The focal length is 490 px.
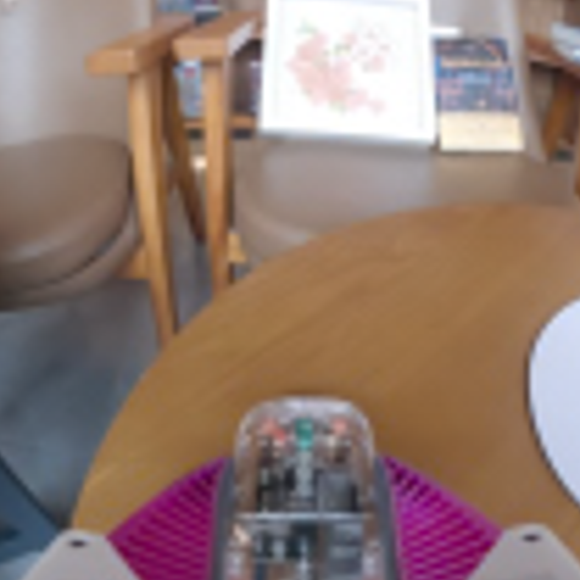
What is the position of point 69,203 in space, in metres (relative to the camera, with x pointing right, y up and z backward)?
(-0.314, 0.121, -0.638)

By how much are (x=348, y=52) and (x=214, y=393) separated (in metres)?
0.698

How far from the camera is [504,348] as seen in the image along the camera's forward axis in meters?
0.286

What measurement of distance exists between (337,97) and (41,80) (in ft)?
1.939

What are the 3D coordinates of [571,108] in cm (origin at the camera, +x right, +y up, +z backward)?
(71.1, 45.7, -102.6)

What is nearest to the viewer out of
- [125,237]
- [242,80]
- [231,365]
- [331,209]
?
[231,365]

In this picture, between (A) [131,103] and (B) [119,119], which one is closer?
(A) [131,103]

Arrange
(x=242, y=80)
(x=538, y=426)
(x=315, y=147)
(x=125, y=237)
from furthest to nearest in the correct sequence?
1. (x=242, y=80)
2. (x=315, y=147)
3. (x=125, y=237)
4. (x=538, y=426)

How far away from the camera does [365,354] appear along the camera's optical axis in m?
0.286

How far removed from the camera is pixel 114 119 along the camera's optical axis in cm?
86.5

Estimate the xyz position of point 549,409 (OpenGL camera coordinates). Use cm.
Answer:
(14.5, -6.9, -24.2)

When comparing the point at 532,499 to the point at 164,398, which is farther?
the point at 164,398

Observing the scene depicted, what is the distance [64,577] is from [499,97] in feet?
2.914

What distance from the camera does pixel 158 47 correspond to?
0.577m

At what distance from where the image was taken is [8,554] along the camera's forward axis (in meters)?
0.572

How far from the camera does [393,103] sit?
77.4 centimetres

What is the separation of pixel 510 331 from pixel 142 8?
858 mm

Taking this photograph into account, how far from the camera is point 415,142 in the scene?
2.542ft

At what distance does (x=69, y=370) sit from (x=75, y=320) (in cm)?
17.4

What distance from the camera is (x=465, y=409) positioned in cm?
25.0

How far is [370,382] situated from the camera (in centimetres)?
26.9

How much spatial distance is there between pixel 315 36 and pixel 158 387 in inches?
27.83
